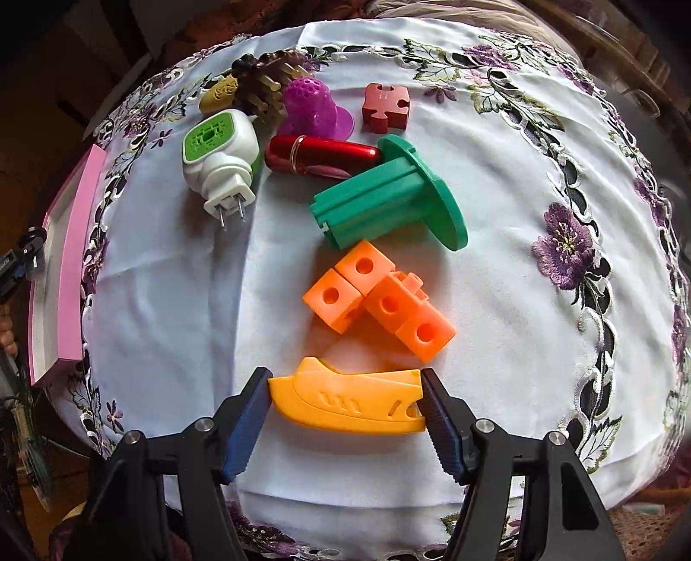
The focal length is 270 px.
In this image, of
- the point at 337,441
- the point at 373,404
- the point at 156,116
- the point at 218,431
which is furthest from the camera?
the point at 156,116

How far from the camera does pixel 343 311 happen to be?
0.114 metres

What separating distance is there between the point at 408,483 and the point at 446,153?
199 mm

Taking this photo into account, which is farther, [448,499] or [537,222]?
[537,222]

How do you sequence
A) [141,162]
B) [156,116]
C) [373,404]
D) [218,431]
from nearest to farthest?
[218,431]
[373,404]
[141,162]
[156,116]

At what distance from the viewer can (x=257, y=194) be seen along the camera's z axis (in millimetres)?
155

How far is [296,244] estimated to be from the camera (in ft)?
0.478

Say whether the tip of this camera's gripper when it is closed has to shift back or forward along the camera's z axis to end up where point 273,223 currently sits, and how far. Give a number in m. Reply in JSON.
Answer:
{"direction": "forward", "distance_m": 0.021}

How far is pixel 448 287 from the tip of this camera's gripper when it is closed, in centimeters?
6.9

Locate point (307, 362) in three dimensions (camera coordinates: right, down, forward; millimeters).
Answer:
(-15, 25, 106)

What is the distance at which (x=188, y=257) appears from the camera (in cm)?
15.4

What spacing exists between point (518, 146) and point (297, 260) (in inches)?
7.13

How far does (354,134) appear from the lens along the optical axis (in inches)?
6.28

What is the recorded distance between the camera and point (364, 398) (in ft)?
0.319

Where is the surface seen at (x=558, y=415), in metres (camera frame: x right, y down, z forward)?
(0.123, 0.066, 0.105)

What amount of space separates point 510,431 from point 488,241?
106mm

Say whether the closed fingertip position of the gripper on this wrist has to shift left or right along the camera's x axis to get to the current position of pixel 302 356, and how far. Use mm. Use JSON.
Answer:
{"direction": "left", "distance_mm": 22}

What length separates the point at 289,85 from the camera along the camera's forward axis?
12.5 centimetres

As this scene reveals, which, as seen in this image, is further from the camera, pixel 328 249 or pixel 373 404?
pixel 328 249

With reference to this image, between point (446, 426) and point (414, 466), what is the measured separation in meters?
0.062

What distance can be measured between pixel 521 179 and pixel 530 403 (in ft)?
0.462

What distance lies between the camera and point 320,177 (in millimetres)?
151

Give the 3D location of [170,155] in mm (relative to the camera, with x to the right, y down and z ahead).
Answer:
(-161, -136, 180)

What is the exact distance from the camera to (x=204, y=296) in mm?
147

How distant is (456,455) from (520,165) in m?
0.183

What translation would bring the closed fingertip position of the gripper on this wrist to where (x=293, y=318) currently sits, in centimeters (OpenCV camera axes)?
(-2.8, -2.8, 0.8)

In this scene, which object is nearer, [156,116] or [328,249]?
[328,249]
